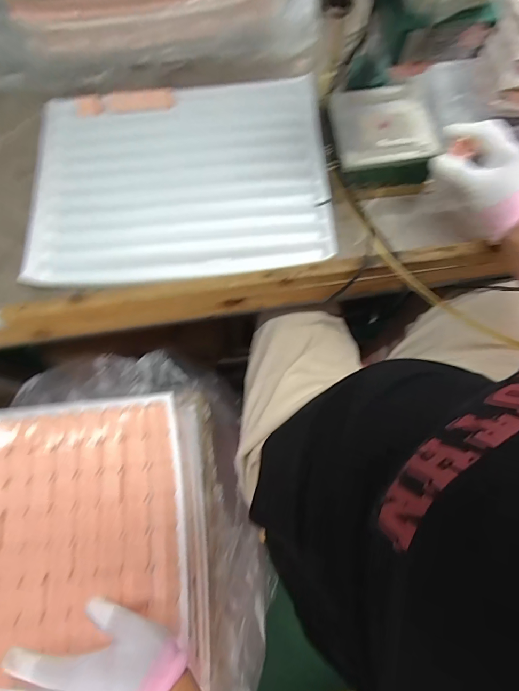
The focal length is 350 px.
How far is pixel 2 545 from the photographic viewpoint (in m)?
0.42

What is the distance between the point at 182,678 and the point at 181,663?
12 mm

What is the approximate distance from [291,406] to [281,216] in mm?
253

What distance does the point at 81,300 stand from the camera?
0.42 meters

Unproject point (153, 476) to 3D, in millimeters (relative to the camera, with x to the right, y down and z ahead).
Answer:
(-132, 163, 438)

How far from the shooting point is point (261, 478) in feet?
1.28

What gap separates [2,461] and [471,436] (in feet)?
1.68

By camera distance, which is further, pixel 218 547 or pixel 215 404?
pixel 215 404

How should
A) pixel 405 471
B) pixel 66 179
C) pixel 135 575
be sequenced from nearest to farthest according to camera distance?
pixel 405 471 → pixel 135 575 → pixel 66 179

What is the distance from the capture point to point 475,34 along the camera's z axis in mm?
321

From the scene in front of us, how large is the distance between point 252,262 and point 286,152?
0.18 m

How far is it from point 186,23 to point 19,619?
31.75 inches

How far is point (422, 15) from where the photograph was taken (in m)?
0.31

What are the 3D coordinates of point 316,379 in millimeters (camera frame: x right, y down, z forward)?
(75, 45, 460)

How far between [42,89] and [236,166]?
0.36 m

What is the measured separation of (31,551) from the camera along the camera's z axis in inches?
16.40

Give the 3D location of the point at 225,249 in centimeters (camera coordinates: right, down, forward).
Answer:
(-4.4, -12.5, 45.6)

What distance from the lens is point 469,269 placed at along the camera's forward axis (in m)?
0.47

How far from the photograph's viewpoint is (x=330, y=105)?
475 millimetres

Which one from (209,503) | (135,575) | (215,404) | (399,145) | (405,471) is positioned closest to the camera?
(405,471)

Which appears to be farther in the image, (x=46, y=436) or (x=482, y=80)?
(x=482, y=80)

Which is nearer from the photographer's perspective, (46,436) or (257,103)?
(46,436)

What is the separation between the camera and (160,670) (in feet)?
1.03
